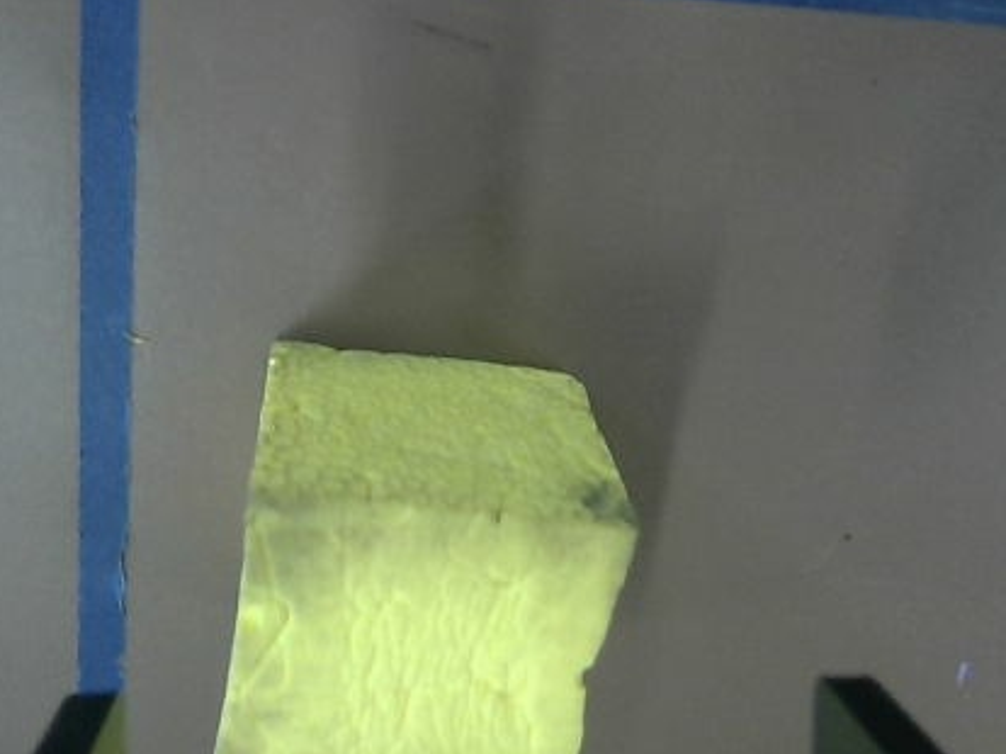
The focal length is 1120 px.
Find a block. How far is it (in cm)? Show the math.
Pixel: (438, 543)
Edge pixels: (244, 578), (605, 628)
Span in pixels = sqrt((605 - 244)^2 + (628 - 578)^2) = 364 px
Real span ≈ 5.4 cm
Distance = focal length * real span / span in pixels = 1120 * 5.4 / 364 = 16.6 cm
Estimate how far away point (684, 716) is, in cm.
24.8
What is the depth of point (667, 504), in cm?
22.9
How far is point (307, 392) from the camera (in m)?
0.20
